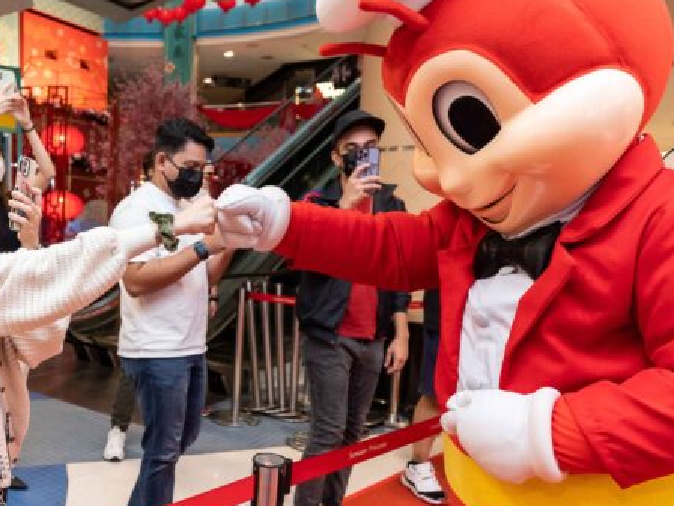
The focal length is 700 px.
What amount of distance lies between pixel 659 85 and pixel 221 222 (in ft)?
2.54

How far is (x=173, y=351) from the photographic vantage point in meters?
2.40

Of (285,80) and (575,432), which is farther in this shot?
(285,80)

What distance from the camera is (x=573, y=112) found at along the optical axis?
111 centimetres

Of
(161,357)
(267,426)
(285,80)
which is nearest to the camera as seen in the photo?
(161,357)

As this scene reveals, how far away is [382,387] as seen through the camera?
507 cm

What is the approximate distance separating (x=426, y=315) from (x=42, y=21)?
11312 millimetres

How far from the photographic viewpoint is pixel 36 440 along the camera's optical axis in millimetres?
3714

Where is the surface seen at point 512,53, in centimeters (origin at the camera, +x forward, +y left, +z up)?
(116, -25, 29)

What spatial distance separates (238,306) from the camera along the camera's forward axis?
15.5ft

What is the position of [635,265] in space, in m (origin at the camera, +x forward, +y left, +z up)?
(1.19, -0.44, -0.03)

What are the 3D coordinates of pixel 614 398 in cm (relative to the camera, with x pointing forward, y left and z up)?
(109, -38, -21)

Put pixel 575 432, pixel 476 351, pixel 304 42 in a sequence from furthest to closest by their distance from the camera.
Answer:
pixel 304 42 → pixel 476 351 → pixel 575 432

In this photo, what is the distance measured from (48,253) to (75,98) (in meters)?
13.2

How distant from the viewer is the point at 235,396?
14.5ft

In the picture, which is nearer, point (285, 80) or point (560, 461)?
point (560, 461)

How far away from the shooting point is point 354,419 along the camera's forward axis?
2.93 meters

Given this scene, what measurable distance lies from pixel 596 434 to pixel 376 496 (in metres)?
2.50

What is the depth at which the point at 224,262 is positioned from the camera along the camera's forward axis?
2658 mm

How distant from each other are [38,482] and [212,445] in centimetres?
112

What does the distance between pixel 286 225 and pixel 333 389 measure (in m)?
1.40

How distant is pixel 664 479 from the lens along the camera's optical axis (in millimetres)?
1189

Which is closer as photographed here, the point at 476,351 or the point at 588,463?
the point at 588,463
